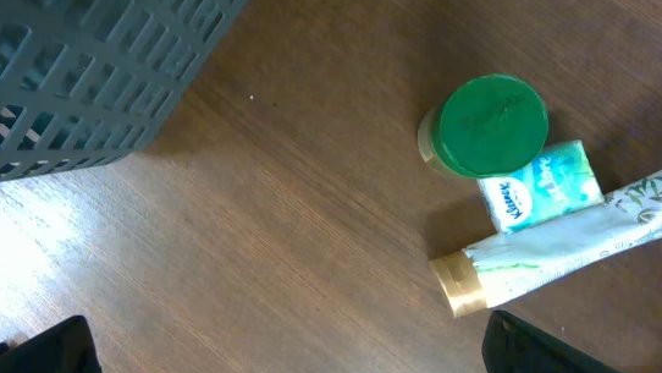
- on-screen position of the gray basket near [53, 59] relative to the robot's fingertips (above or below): above
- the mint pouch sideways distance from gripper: 19.3 cm right
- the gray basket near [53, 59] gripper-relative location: 11.1 cm left, 4.9 cm up, 12.1 cm forward
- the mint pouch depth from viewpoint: 29.7 cm
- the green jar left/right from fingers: 12.2 cm right
